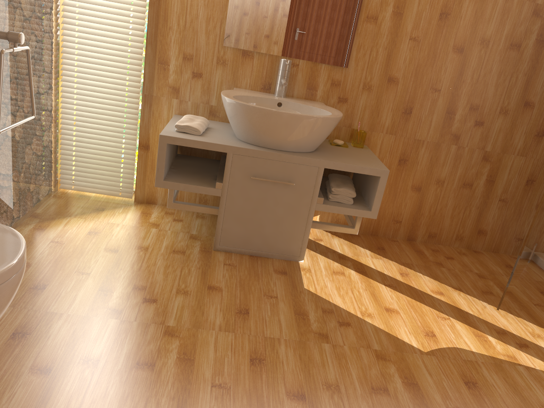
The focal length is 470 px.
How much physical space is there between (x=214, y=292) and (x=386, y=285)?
91 centimetres

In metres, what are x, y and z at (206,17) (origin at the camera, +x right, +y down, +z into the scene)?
(-0.35, -0.99, 2.51)

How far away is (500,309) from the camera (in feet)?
7.89

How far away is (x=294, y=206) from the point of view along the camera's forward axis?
2390mm

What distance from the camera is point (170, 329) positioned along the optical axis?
1803 millimetres

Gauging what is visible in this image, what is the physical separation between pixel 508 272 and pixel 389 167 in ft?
3.15

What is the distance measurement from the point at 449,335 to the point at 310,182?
948 millimetres

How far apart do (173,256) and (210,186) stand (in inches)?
15.3

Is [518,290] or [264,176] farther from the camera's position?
[518,290]

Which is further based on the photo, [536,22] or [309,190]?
[536,22]

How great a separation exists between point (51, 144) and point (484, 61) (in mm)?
2465

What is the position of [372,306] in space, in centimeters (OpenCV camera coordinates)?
(47, 48, 222)

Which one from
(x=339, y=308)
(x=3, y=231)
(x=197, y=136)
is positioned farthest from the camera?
(x=197, y=136)

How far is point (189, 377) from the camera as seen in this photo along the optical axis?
1588 mm

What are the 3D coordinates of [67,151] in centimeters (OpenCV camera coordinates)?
(-119, -31, 275)

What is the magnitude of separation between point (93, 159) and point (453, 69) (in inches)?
83.7

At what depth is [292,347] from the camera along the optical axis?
183 centimetres

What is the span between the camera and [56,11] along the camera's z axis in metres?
2.42

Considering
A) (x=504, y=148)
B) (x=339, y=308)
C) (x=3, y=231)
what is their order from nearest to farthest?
(x=3, y=231)
(x=339, y=308)
(x=504, y=148)

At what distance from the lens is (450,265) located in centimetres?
281

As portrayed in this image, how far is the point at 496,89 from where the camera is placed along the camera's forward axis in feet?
8.91

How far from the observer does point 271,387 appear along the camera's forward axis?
5.29ft

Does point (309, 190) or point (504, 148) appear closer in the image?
point (309, 190)
